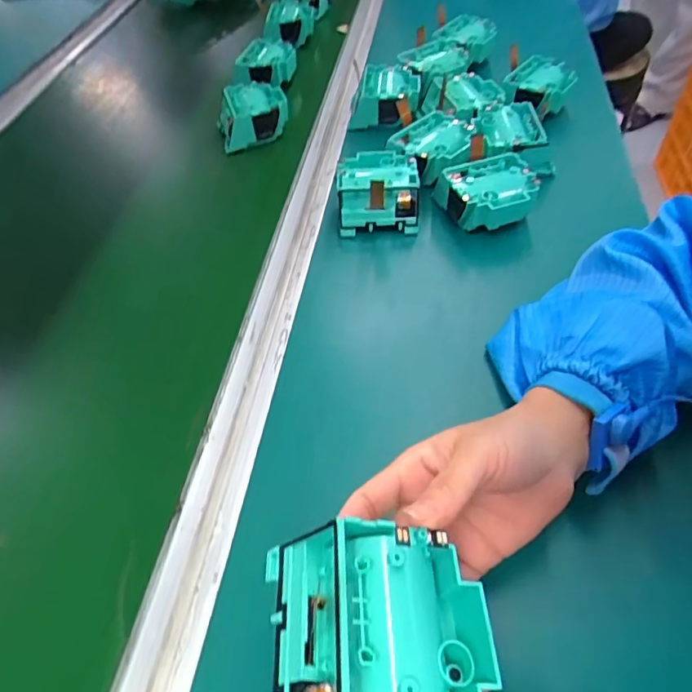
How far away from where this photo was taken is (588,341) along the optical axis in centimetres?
30.4

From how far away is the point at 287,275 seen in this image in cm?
45.9

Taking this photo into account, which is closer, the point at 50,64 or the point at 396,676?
the point at 396,676

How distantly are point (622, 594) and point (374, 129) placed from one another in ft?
1.638

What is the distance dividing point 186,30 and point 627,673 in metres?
1.035

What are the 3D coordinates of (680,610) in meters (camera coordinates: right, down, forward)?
(0.194, 0.153, 0.303)

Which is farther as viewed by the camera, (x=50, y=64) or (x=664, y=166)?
(x=664, y=166)

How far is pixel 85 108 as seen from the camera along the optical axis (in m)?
0.956

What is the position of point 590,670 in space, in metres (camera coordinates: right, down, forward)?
(0.139, 0.184, 0.298)

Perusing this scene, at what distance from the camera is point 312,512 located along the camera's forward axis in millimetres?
469

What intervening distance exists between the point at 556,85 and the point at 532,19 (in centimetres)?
58.9

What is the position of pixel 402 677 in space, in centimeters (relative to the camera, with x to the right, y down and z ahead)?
(1.9, 11.2, 17.7)

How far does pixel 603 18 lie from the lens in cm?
106.0

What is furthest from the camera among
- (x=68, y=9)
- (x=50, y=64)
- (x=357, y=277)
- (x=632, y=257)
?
(x=68, y=9)

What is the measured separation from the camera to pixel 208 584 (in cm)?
30.2

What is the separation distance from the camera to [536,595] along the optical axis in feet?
1.086

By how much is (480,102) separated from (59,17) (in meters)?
0.878

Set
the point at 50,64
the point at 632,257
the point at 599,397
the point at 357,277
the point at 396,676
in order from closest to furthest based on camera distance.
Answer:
the point at 396,676 → the point at 599,397 → the point at 632,257 → the point at 357,277 → the point at 50,64

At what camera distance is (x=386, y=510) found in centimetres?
25.7

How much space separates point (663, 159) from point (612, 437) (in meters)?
1.781

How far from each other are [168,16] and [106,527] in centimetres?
101.5

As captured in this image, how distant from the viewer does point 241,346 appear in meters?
0.417

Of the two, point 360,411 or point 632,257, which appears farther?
point 360,411
